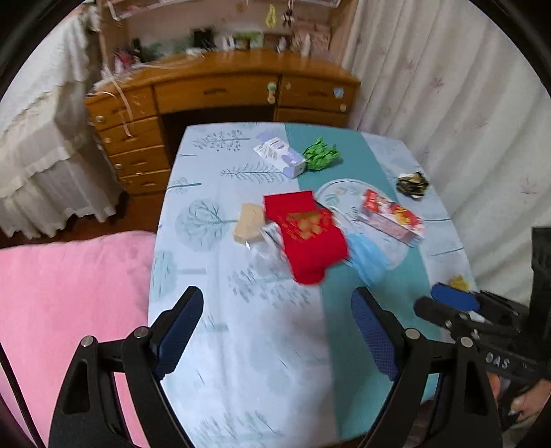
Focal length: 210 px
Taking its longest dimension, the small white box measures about 9.4 centimeters.
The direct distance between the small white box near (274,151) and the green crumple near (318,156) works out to 8.6 centimeters.
